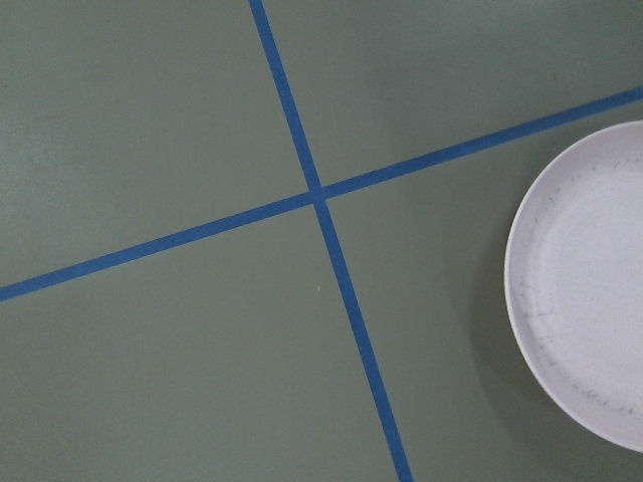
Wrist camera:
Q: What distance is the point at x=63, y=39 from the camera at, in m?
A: 0.368 meters.
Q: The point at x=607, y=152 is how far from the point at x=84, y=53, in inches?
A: 15.9 inches.
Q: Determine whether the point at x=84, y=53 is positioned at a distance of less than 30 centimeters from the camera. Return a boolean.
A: False
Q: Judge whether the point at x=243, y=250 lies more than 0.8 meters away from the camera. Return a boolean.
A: False
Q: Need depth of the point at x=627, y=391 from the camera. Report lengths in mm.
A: 327 millimeters.
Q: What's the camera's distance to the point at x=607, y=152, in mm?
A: 338 millimeters.
